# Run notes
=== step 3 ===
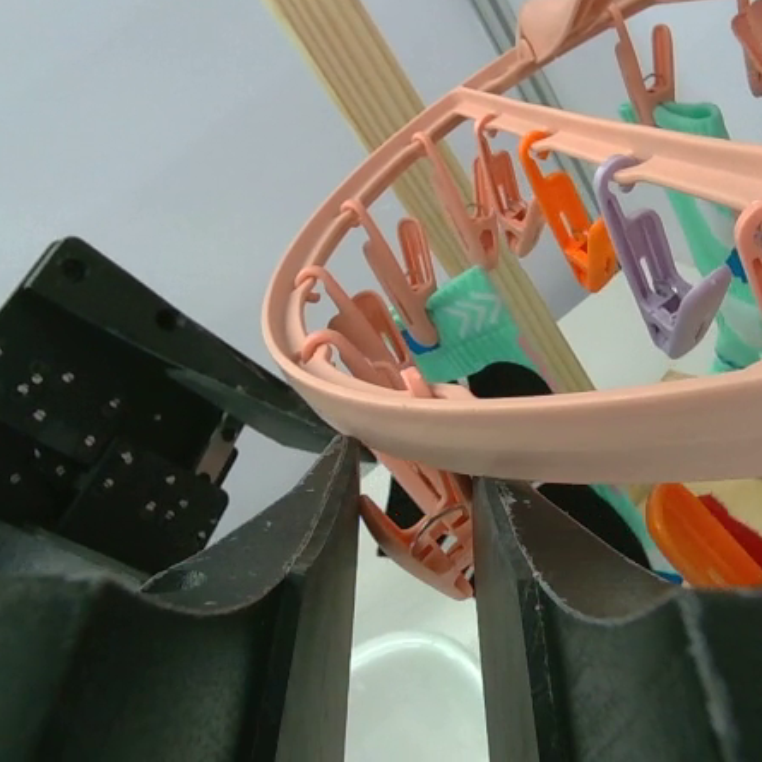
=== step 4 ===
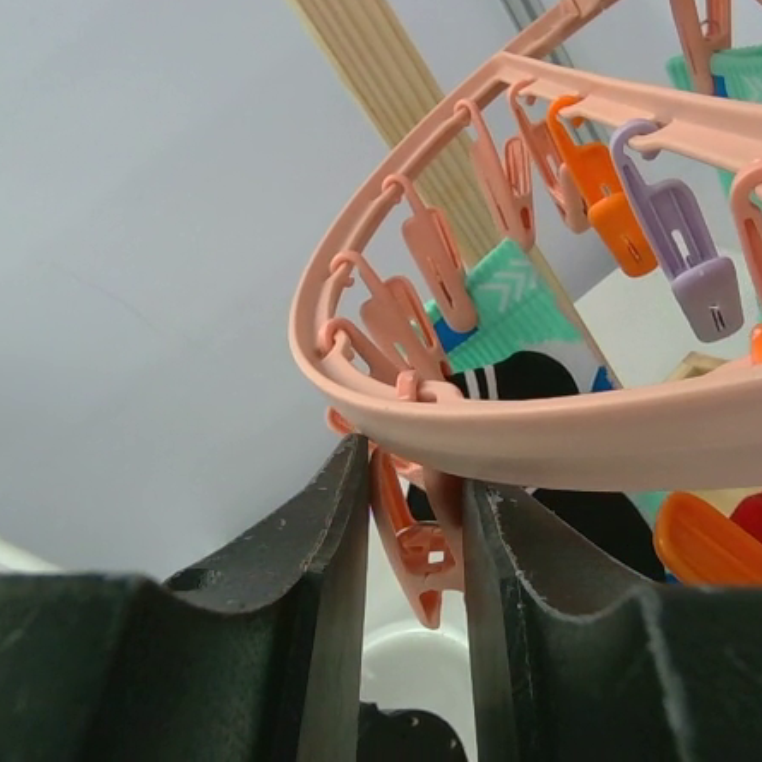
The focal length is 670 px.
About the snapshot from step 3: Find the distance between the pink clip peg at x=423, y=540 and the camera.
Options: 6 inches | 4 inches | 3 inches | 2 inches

6 inches

